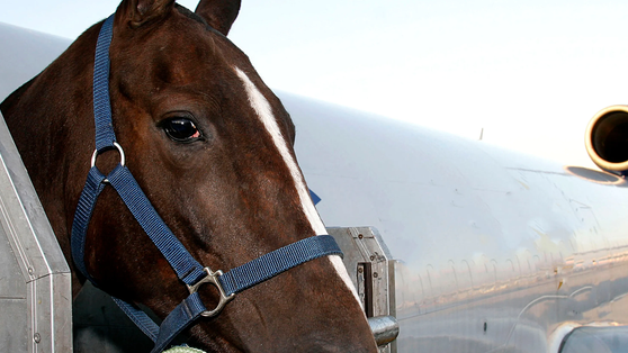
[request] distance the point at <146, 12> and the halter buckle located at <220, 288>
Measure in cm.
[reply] 37.8cm.
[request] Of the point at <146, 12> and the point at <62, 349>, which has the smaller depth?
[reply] The point at <62, 349>.
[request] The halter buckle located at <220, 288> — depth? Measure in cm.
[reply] 103.5cm.
